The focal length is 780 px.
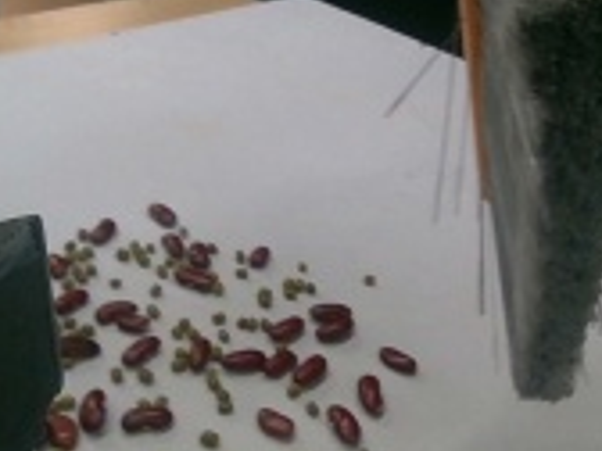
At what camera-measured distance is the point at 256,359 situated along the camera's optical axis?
27.5 centimetres

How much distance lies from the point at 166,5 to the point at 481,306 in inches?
16.86

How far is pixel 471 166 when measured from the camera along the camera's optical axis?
436 millimetres

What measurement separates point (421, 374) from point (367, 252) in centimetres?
7.7

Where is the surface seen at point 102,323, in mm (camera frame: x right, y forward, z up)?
(-71, 287, -36)

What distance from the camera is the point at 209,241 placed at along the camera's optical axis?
13.37 inches

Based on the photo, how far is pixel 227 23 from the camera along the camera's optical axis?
1.930 feet

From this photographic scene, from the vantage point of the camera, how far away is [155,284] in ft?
1.02

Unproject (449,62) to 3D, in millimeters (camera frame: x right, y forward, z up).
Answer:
(111, 575, 121)

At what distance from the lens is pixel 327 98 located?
490mm

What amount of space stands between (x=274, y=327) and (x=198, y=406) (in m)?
0.04

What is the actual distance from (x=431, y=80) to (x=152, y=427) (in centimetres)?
36.1

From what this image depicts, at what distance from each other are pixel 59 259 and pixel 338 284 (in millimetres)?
112

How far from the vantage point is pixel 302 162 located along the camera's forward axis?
41.2 centimetres

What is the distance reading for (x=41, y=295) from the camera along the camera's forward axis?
0.288ft

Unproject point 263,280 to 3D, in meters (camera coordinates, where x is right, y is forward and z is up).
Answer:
(-0.015, 0.321, -0.023)

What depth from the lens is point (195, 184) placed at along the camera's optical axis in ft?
1.24

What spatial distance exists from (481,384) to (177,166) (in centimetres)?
19.0
